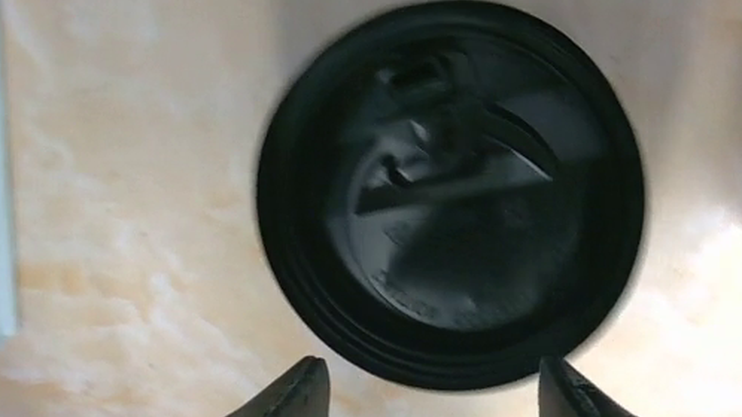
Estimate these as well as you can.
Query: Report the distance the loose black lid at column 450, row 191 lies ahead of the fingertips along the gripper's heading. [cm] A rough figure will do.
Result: 4 centimetres
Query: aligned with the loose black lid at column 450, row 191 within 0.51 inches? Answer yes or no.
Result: no
